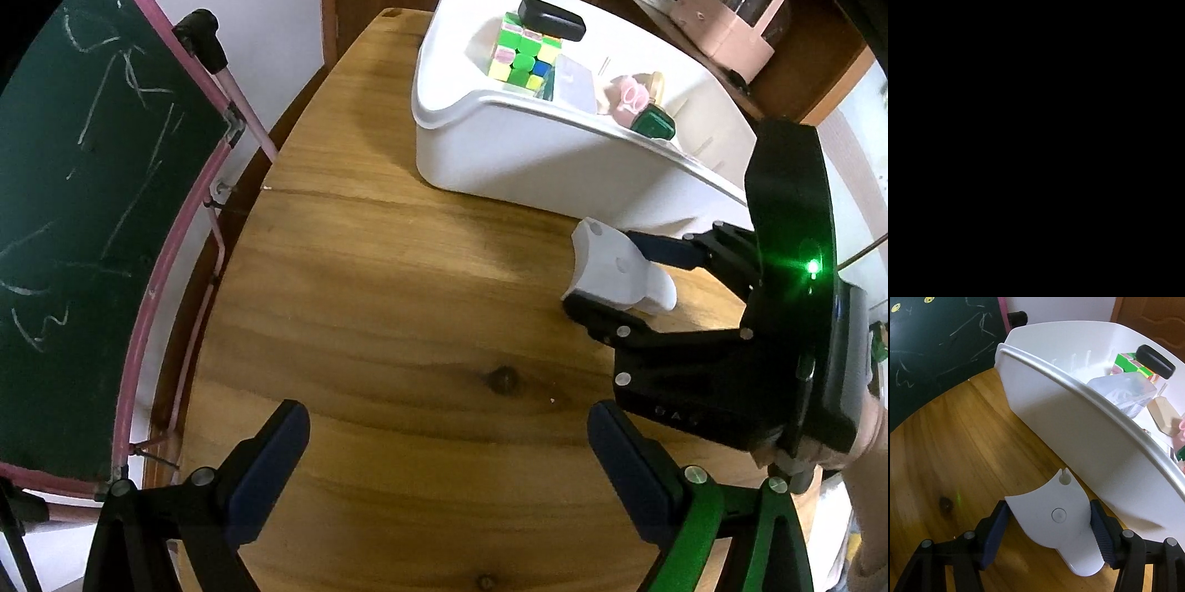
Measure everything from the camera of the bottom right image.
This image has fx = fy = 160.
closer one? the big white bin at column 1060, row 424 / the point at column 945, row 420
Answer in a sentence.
Weighing the big white bin at column 1060, row 424 against the point at column 945, row 420 for camera distance, the nearer is the big white bin at column 1060, row 424.

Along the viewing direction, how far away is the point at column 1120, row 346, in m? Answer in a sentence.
The distance from the camera to the point at column 1120, row 346 is 0.214 meters.

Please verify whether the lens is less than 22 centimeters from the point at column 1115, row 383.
Yep.

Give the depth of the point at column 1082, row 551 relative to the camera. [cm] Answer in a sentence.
Relative to the camera, the point at column 1082, row 551 sits at a depth of 8.7 centimeters.

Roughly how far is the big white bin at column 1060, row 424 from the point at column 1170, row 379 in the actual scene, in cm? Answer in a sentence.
The estimated distance from the point at column 1170, row 379 to the big white bin at column 1060, row 424 is 23.3 centimeters.

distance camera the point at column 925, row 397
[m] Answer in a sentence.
The point at column 925, row 397 has a depth from the camera of 0.347 meters.

